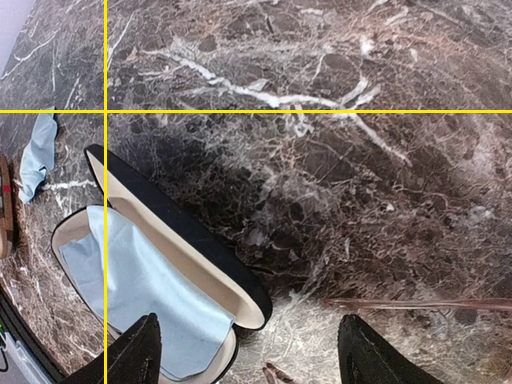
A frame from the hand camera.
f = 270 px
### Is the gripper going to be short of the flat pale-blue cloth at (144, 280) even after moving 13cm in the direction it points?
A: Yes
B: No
B

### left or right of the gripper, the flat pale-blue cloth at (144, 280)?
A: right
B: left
B

